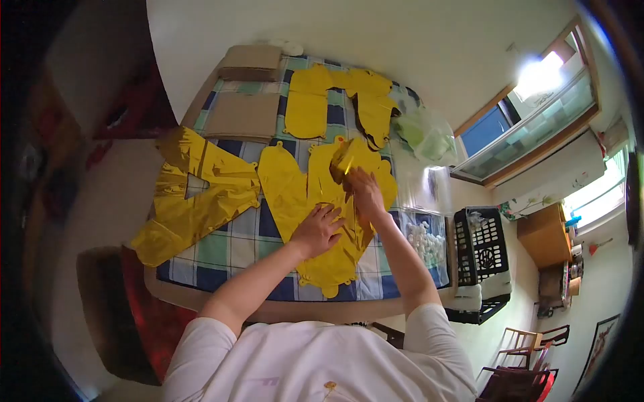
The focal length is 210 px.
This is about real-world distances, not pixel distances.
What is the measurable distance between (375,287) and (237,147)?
19.85 inches

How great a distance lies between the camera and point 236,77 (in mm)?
558

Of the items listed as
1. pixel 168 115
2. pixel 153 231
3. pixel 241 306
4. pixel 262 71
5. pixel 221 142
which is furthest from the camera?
pixel 168 115

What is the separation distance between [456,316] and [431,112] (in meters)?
0.706

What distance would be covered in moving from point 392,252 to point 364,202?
14.4 cm

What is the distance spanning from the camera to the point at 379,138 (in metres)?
0.636

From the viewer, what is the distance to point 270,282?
356 millimetres

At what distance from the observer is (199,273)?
14.49 inches

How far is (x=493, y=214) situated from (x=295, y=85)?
960mm

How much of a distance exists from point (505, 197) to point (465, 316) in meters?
2.187

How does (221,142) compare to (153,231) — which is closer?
(153,231)

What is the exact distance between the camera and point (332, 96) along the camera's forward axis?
25.87 inches

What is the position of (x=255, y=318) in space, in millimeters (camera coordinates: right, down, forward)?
(-157, 261, 378)

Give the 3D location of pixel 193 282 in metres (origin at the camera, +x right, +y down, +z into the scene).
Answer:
(-0.294, 0.182, 0.356)

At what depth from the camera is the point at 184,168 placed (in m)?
0.433

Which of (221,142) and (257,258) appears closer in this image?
(257,258)

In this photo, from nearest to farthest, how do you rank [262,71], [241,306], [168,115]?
[241,306], [262,71], [168,115]

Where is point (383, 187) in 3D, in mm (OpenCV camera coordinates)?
(162, -33, 575)

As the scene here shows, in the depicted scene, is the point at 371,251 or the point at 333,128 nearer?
the point at 371,251

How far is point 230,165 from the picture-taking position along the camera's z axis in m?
0.468

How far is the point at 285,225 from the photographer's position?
1.525 feet

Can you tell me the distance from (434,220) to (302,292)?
0.466 meters

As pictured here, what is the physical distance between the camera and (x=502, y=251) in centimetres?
64.0
